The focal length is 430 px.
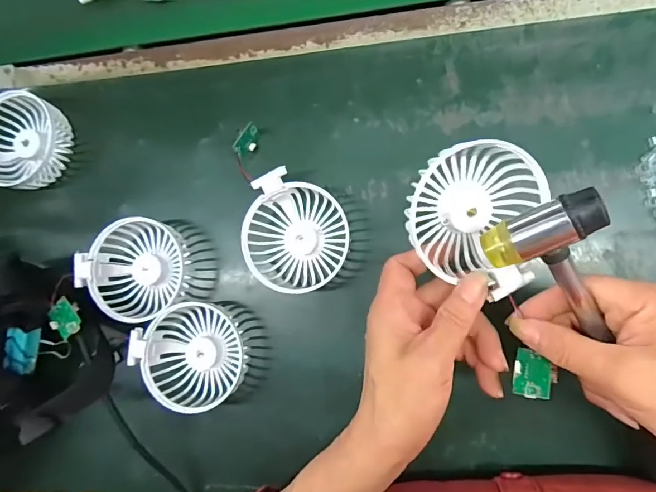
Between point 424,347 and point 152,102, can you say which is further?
point 152,102

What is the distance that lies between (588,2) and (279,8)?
0.916 feet

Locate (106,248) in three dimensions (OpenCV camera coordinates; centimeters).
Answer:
(-19.8, 0.2, 40.3)

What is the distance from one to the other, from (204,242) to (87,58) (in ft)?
0.72

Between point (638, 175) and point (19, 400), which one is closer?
point (638, 175)

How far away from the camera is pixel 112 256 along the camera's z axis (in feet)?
1.33

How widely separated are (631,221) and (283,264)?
0.29 meters

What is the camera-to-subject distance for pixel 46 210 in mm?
448

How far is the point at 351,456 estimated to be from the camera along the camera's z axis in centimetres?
25.5

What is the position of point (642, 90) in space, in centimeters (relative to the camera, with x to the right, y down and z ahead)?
(25.1, -12.4, 31.9)

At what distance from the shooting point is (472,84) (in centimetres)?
35.1

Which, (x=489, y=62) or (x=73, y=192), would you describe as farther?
(x=73, y=192)

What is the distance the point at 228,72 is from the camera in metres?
0.41

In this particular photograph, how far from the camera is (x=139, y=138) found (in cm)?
42.6

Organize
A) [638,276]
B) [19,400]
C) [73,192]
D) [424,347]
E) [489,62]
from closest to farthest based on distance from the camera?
[424,347] < [638,276] < [489,62] < [19,400] < [73,192]

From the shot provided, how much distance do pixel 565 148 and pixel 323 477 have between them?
304 millimetres

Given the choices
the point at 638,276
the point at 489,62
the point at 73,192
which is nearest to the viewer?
the point at 638,276

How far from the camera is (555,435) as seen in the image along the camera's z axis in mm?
324

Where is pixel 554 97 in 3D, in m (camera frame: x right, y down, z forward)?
(0.187, -0.123, 0.336)

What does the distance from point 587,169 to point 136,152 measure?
1.319 feet

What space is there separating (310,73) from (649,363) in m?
0.34

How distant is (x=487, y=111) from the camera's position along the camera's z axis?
13.70 inches

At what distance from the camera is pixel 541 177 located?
0.820ft
